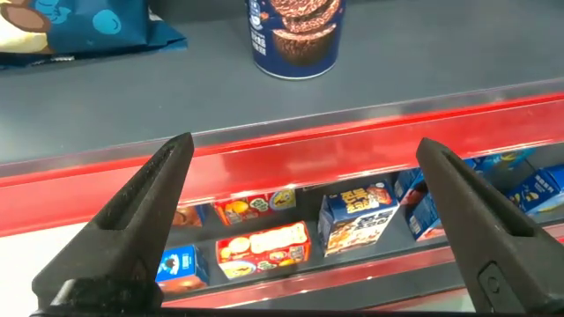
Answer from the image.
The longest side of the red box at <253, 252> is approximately 15 centimetres.
